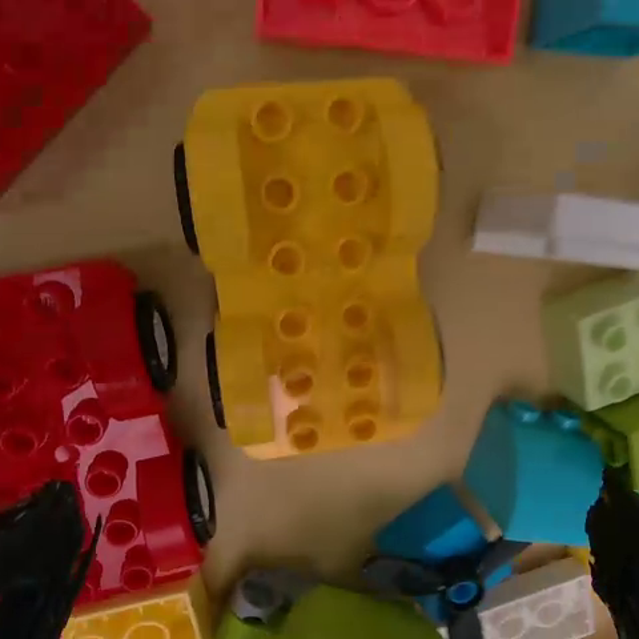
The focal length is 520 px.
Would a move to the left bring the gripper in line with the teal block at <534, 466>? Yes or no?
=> No
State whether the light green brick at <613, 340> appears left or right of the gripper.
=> Right
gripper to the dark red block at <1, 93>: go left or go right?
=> Left
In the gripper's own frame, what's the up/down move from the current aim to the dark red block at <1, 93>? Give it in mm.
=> 69 millimeters up
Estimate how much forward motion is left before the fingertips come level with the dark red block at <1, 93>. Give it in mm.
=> 50 millimeters
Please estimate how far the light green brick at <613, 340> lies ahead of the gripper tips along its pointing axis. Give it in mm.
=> 67 millimeters
